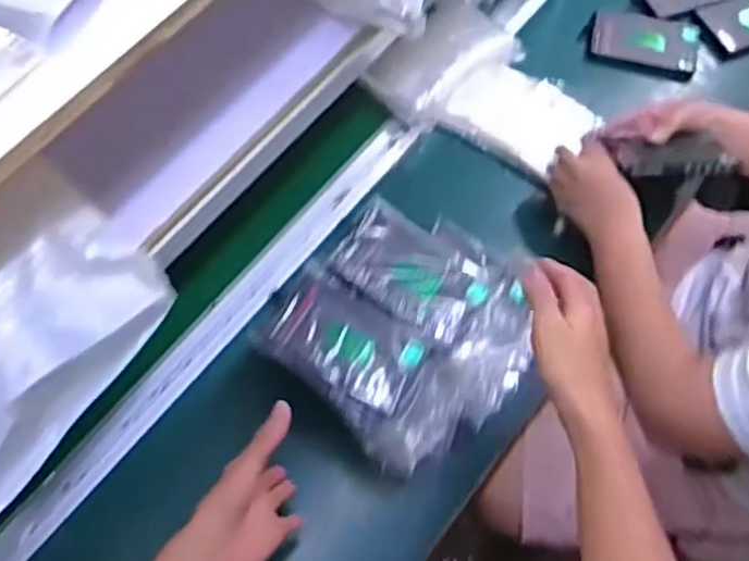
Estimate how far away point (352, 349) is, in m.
0.685
